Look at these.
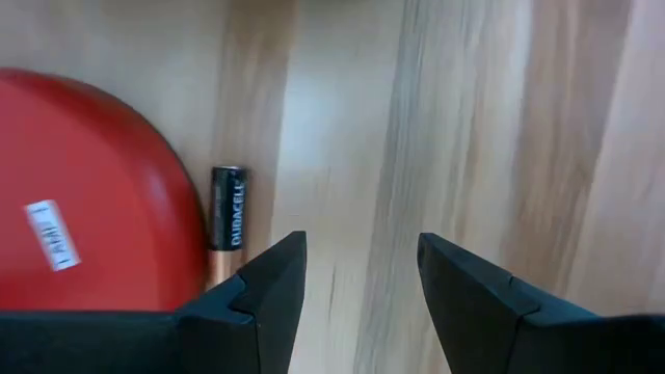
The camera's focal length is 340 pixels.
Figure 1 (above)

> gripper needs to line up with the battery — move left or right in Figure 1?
left
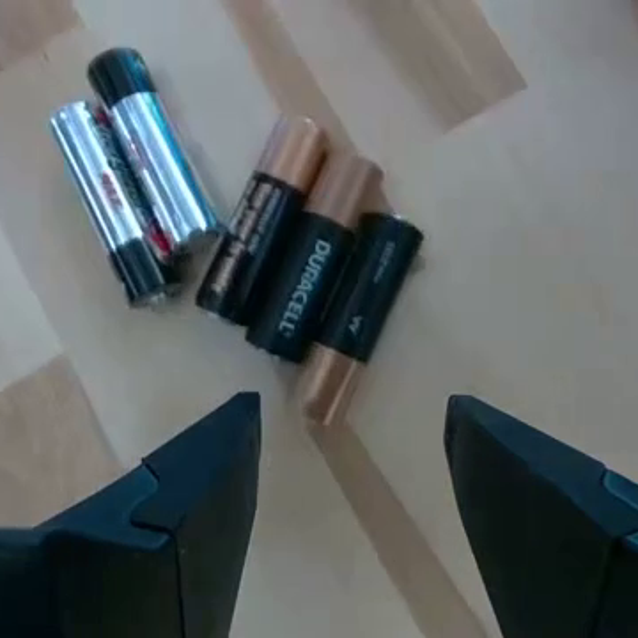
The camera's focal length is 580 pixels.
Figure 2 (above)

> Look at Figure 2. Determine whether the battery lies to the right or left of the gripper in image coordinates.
left
